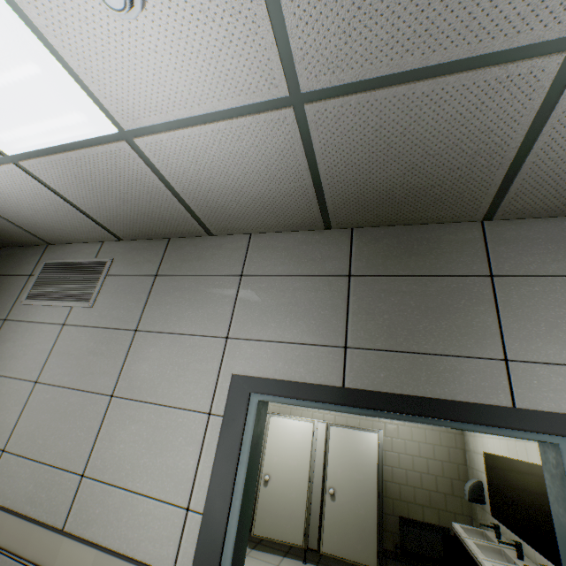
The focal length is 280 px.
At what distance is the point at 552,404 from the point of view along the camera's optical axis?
134 centimetres

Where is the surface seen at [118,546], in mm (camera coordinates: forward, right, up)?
(1601, -933, -1493)

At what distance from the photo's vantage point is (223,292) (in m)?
2.16

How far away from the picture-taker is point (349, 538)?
4.24 metres

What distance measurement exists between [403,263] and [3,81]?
2380 mm

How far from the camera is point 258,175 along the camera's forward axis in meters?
1.72

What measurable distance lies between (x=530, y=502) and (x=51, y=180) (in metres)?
5.39

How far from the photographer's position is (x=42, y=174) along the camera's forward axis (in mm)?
2006

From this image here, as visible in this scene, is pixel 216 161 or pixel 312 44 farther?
pixel 216 161

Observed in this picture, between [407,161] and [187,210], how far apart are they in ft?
5.05

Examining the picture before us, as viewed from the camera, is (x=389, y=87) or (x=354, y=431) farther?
(x=354, y=431)

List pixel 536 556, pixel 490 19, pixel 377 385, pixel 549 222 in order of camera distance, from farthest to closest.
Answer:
pixel 536 556 → pixel 549 222 → pixel 377 385 → pixel 490 19

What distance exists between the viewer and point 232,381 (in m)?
1.81

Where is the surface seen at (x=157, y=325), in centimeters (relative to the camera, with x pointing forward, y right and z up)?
(220, -97, -33)

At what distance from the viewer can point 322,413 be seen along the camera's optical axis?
20.2 feet

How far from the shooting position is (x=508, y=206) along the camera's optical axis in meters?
1.66

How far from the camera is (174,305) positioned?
224 cm

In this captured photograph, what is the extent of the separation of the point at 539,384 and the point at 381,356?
2.39 ft

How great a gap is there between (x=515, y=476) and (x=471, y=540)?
0.89 metres

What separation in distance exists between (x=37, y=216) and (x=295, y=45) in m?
2.71

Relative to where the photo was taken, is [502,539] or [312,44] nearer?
[312,44]

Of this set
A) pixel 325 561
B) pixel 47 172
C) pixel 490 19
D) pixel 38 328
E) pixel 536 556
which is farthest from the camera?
pixel 325 561

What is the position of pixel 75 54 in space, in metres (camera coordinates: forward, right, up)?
(1.23, -0.90, 0.99)
